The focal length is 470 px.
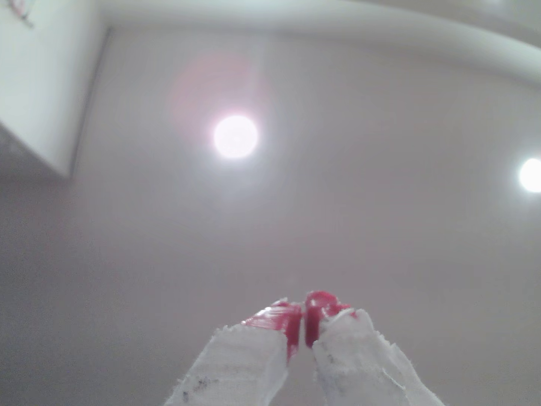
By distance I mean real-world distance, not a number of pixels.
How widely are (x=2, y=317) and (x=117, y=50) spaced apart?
0.712 meters

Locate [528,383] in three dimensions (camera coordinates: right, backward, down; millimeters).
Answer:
(655, -908, 452)

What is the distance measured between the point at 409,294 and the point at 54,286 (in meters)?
0.780

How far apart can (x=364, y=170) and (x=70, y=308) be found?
2.341 feet

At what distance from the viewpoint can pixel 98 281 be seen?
927mm

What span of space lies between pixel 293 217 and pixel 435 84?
498 millimetres

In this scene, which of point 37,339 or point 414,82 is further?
point 414,82

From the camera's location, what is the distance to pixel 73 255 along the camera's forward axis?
93.5 centimetres

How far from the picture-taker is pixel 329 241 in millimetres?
961

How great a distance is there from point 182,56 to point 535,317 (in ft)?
3.541

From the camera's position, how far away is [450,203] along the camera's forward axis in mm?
991

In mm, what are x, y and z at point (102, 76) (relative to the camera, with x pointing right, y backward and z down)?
(-402, -1018, -307)

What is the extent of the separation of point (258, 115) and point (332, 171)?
0.669 ft

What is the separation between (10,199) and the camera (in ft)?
3.131

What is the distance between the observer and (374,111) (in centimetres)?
102.8

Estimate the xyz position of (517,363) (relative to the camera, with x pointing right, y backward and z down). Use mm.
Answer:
(611, -919, 392)

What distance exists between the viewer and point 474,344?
92.7 cm

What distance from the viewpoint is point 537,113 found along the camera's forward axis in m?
1.057

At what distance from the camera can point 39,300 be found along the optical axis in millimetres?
912
